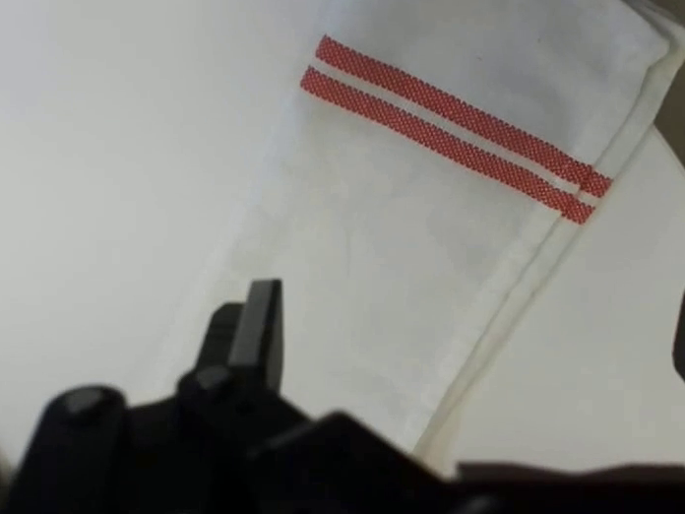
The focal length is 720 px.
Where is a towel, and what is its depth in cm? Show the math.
Pixel: (419, 284)
Opposite edges: (298, 99), (560, 260)
Size in pixels = sqrt((560 - 298)^2 + (260 - 99)^2) = 308 px
True size ≈ 14.3 cm
Depth = focal length * true size / size in pixels = 720 * 14.3 / 308 = 33.4 cm
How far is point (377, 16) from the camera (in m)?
0.291
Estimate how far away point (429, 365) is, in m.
0.363
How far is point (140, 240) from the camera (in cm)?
33.6
